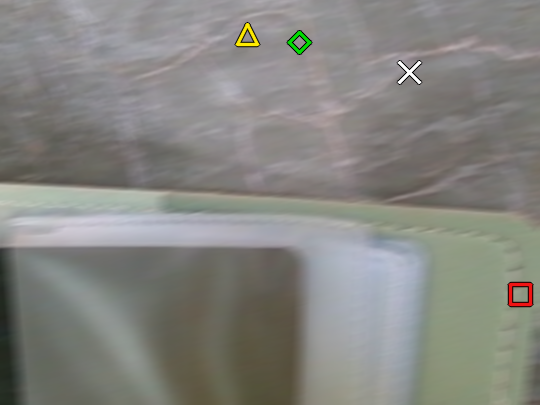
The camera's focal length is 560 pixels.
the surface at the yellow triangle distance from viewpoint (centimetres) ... 9.0
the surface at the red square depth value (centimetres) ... 7.8
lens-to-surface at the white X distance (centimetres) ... 8.4
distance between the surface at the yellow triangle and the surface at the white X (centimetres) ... 2.6
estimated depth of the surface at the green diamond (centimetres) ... 8.8
